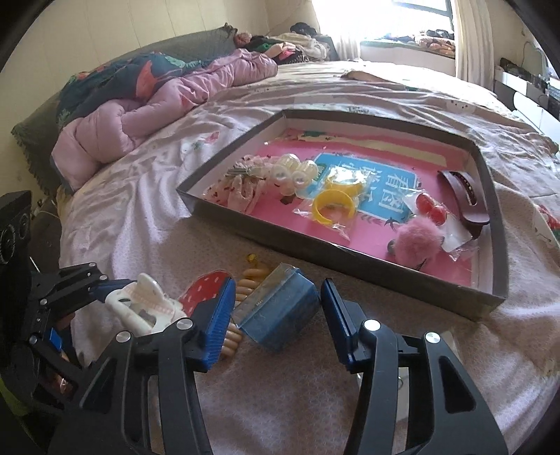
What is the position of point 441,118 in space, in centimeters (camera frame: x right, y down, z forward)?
(32.4, -22.1, 28.8)

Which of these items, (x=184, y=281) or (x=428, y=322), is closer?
(x=428, y=322)

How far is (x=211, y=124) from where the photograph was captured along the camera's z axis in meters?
0.44

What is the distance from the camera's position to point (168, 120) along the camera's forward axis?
0.69 metres

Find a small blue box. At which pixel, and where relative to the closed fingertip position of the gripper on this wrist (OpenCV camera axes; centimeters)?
(280,311), offset (0.0, 0.3, -3.0)

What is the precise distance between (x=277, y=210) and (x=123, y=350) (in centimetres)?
17.5

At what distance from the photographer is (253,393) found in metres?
0.10

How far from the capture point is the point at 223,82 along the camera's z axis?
33.32 inches

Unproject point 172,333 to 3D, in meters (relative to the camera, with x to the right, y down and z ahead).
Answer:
(-0.040, 0.040, 0.068)

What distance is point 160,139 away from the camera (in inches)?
19.71

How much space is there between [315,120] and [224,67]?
893mm

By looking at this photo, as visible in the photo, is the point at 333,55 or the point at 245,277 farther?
the point at 333,55

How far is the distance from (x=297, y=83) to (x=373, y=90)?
257 mm

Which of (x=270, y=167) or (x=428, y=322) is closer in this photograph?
(x=428, y=322)

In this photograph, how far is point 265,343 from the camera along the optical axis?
0.318 feet

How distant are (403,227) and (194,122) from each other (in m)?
0.58

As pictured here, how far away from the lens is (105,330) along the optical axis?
136 mm

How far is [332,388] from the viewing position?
93mm
